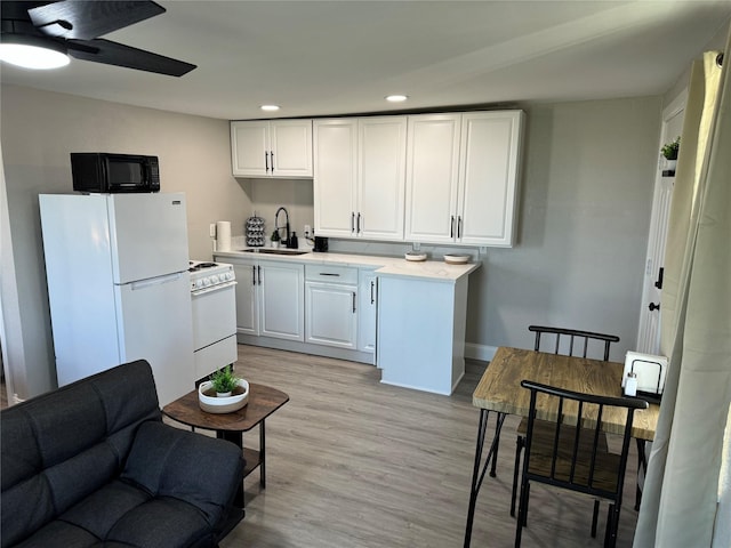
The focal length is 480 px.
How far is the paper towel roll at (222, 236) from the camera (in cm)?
491.4
